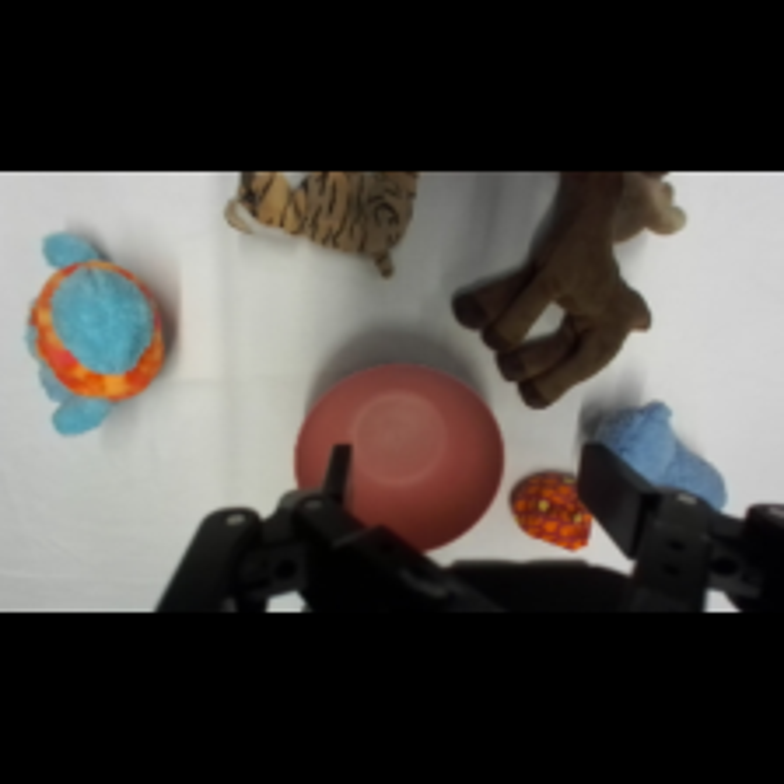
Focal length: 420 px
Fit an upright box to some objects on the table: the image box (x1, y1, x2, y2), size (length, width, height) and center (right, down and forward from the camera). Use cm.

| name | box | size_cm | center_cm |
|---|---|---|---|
| blue orange plush turtle | [28, 234, 164, 434] | [15.7, 10.2, 8.9] | [-23.6, -3.6, 34.3] |
| brown plush moose | [455, 172, 686, 410] | [17.1, 12.6, 6.7] | [14.4, -8.2, 34.4] |
| red bowl | [298, 364, 504, 550] | [16.9, 15.8, 5.6] | [1.2, 5.2, 38.8] |

